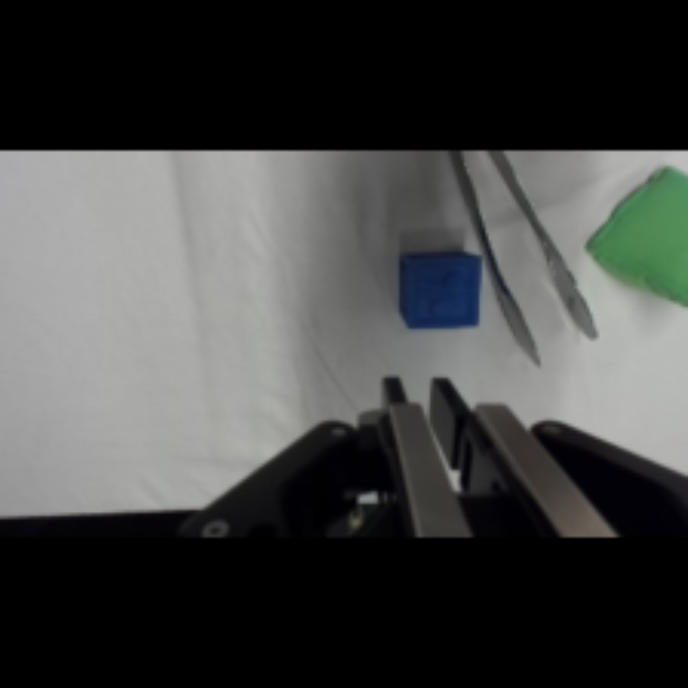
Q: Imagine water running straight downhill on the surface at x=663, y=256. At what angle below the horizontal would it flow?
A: 31 deg
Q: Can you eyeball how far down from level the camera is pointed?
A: 73 deg
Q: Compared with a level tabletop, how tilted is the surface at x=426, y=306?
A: 1 deg
